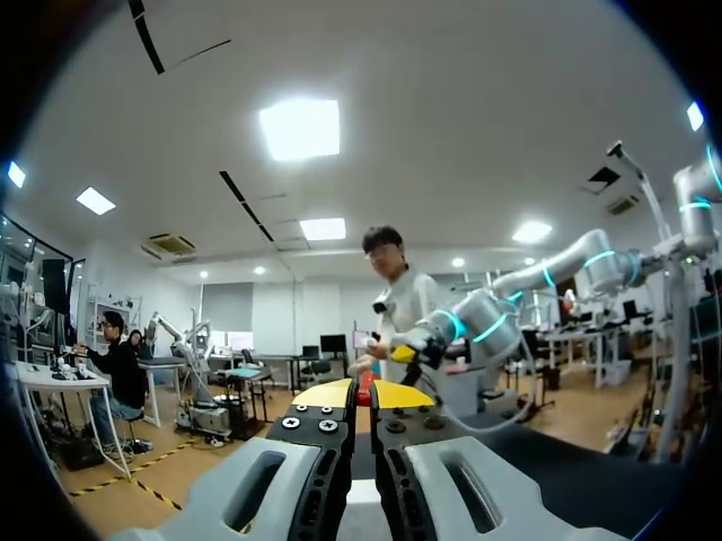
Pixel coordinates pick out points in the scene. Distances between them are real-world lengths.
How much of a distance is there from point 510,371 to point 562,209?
2.69 m

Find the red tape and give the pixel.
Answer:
[363,392]

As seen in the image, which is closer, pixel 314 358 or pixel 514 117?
pixel 514 117

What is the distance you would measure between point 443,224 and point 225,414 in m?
3.76

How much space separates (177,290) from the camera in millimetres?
4407

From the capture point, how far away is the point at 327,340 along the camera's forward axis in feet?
14.91

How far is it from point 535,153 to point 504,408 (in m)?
2.69

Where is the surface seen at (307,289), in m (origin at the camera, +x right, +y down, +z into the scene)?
(-1.339, 0.241, 5.330)

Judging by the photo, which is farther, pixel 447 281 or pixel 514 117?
pixel 447 281

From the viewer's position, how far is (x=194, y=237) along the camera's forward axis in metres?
2.95

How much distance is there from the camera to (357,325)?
518.5cm

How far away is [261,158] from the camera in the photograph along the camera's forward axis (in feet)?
5.94

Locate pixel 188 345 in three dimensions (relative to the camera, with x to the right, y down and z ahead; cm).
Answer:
(-228.3, 86.3, 236.9)

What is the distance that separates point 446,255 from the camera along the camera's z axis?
4.38 metres

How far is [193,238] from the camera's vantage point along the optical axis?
296.5 centimetres

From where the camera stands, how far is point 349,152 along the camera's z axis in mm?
1913

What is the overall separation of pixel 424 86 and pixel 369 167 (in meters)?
1.01

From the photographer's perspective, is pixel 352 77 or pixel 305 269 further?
pixel 305 269
